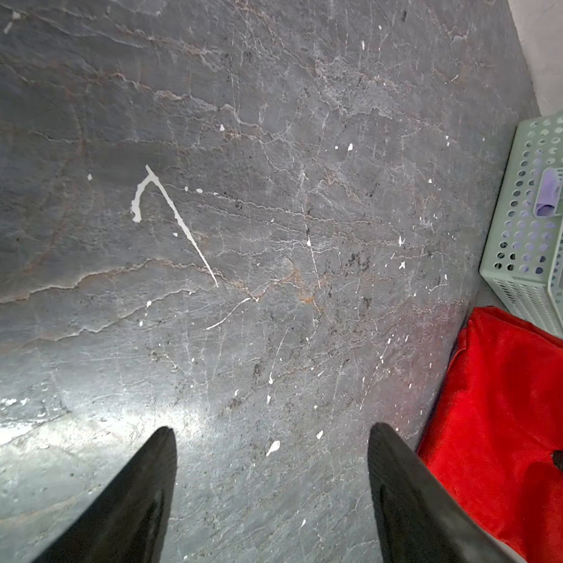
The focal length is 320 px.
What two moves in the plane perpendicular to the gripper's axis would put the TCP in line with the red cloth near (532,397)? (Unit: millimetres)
right by 318 mm, down by 215 mm
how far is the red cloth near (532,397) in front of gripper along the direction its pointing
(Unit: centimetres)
21.1 cm
